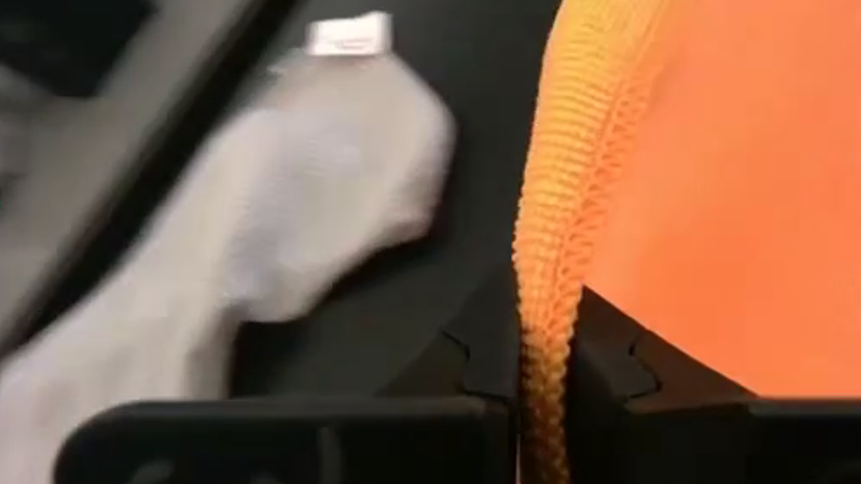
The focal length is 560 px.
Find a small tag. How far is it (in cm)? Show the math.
Location: (350, 37)
Endpoints: (308, 38), (390, 32)
Size in pixels = √((390 - 308)² + (38 - 32)²) = 82 px
Physical size ≈ 5.8 cm
Distance from the camera = focal length · physical size / size in pixels = 560 · 5.8 / 82 = 39.6 cm
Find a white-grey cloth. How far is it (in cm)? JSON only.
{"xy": [310, 185], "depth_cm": 32.8}
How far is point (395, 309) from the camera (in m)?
0.291
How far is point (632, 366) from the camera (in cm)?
6.5
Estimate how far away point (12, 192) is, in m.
2.151
